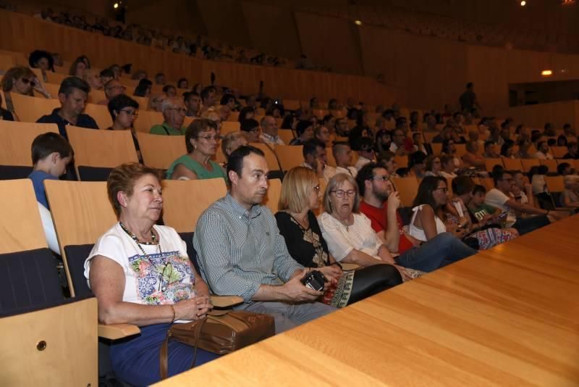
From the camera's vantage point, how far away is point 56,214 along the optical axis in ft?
6.13

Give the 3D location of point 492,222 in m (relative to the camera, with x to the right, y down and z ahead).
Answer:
(1.25, 0.18, 3.63)

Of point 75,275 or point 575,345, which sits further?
point 75,275

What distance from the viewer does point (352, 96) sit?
10.6m

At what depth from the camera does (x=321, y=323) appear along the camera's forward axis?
103 centimetres

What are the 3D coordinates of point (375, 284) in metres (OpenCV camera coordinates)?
(0.33, 0.34, 2.23)

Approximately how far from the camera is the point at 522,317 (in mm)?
1154

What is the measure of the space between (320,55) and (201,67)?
3795 mm

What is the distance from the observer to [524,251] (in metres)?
1.69

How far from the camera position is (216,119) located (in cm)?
379

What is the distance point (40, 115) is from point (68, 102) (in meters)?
0.36

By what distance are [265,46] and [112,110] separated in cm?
905

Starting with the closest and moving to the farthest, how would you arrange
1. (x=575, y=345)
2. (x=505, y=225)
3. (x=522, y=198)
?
(x=575, y=345)
(x=505, y=225)
(x=522, y=198)

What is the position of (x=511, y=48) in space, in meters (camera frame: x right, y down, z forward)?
(4.20, -2.74, 11.14)

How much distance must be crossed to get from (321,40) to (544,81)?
4.37m

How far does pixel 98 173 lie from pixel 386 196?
150 cm

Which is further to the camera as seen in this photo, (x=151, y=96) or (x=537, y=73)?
(x=537, y=73)

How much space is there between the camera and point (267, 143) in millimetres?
4336

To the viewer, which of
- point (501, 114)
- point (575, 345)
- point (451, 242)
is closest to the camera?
point (575, 345)

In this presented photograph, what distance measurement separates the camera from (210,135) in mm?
3080

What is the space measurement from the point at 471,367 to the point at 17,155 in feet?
8.03

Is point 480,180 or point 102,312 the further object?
point 480,180

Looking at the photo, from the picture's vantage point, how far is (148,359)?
5.35 ft
